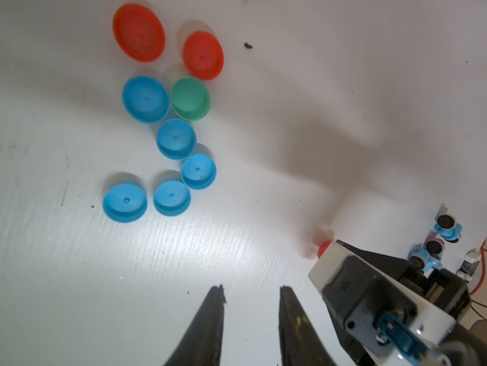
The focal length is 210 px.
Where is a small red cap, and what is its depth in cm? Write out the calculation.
Position in the image: (139, 31)
Edges: (117, 43), (160, 21)
Size in the image = √((160 - 117)² + (43 - 21)²) = 48 px
True size ≈ 2.6 cm
Depth = focal length × true size / size in the image = 210 × 2.6 / 48 = 11.4 cm
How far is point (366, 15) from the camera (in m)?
0.183
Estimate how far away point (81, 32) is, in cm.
11.1
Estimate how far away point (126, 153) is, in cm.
13.6
